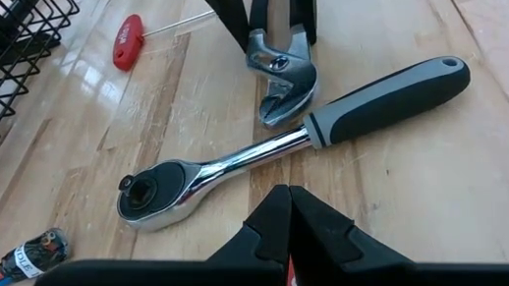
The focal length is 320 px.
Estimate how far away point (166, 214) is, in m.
0.171
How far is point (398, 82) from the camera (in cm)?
15.3
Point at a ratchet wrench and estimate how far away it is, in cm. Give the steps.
Position in the image: (162, 193)
Edges: (119, 211), (469, 77)
Apparent size = sqrt((469 - 119)^2 + (211 - 77)^2) = 375 px
Physical size ≈ 19.1 cm
Distance = focal length * physical size / apparent size = 320 * 19.1 / 375 = 16.3 cm
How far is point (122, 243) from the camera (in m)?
0.188
